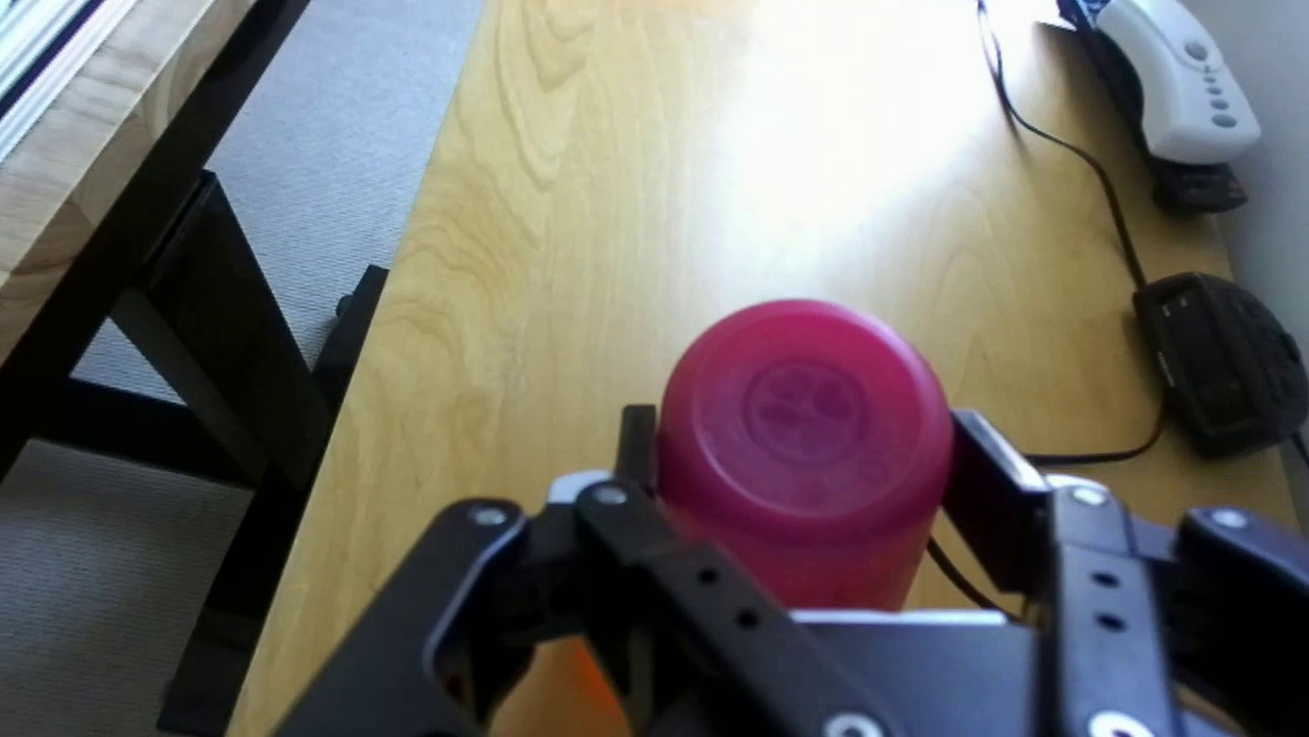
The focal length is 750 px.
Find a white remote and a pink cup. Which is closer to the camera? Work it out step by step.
White remote: pixel (1175, 81), depth ≈ 44.8 cm
Pink cup: pixel (802, 421), depth ≈ 15.3 cm
Comparison: 15.3 < 44.8
Closer: pink cup
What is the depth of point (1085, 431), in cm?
39.7
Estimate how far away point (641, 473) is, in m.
0.13
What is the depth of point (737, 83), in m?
0.46
